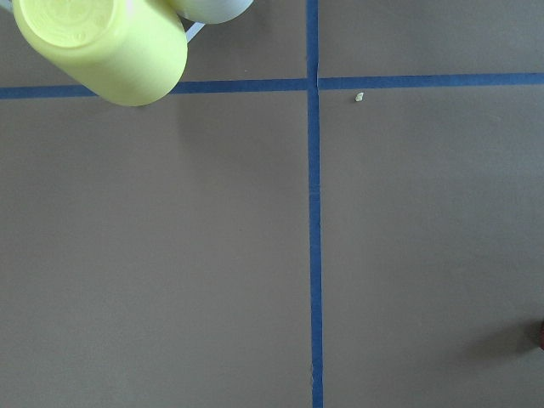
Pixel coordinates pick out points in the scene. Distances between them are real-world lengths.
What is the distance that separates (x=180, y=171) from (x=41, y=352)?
0.211m

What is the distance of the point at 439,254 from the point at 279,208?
0.146m

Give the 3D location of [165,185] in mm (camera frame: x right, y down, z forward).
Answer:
(-93, -18, 344)

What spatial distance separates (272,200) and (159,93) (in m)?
0.134

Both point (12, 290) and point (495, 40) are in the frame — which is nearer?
point (495, 40)

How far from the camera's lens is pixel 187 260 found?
1.148ft

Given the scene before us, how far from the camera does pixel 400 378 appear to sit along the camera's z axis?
1.174 ft

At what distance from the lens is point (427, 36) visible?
329mm

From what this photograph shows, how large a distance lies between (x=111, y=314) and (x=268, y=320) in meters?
0.141

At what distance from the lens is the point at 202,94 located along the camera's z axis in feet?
1.103

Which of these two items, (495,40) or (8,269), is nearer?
(495,40)

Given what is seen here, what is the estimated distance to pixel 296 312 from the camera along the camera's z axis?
0.353m

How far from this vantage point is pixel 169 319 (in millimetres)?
355

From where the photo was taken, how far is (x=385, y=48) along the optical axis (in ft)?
1.085

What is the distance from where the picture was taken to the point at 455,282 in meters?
0.349

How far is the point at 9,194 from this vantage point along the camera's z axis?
346 mm

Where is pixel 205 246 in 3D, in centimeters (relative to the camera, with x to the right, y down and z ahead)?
(-5.9, 3.5, 34.8)

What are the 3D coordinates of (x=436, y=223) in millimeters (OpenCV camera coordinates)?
(143, 15, 344)

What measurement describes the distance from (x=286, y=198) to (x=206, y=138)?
0.285 feet

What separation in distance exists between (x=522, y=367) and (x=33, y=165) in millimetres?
471
